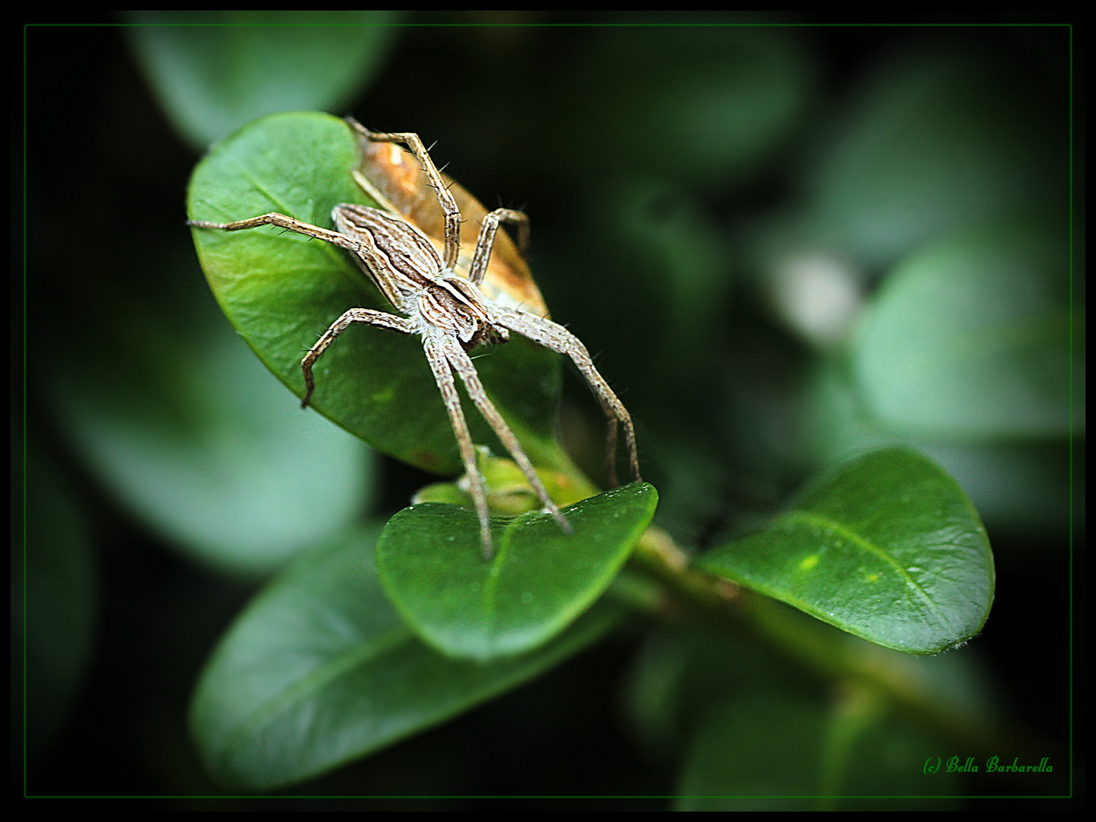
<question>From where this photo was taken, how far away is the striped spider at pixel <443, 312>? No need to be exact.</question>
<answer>Approximately 8 centimetres.</answer>
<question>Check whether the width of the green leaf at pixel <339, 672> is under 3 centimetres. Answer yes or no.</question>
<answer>Yes.</answer>
